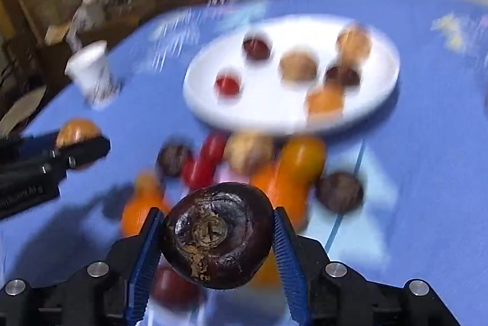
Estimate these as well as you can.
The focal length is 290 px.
Placing cropped thumbnails of the paper cup and the dark purple fruit near (215, 240) side by side in their original left-to-right order, which would be at the left end, the dark purple fruit near (215, 240) or the paper cup?
the paper cup
For a grab at the centre of this view, which way would the grab be too far relative to the paper cup, left or right?
right
If a lamp at the camera lit two equally pale objects, which would get more light, the dark purple fruit near (215, 240) or the paper cup?
the dark purple fruit
If someone denied that the paper cup is nearer the camera than the dark purple fruit near (215, 240), would they be wrong or right?
right
